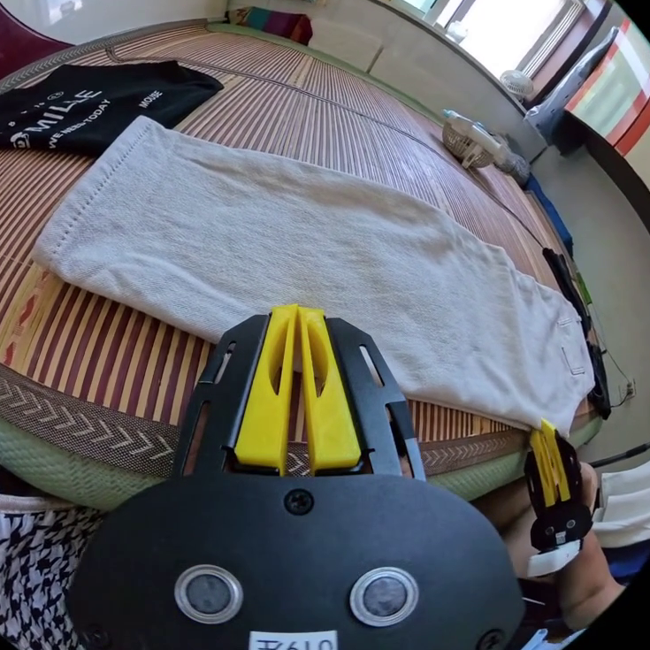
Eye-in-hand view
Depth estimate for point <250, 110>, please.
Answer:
Depth: 13.9 in.
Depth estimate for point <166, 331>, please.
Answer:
Depth: 6.8 in.
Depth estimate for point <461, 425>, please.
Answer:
Depth: 11.6 in.
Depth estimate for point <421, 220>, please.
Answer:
Depth: 13.3 in.
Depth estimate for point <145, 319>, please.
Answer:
Depth: 6.5 in.
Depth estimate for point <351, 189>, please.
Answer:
Depth: 11.6 in.
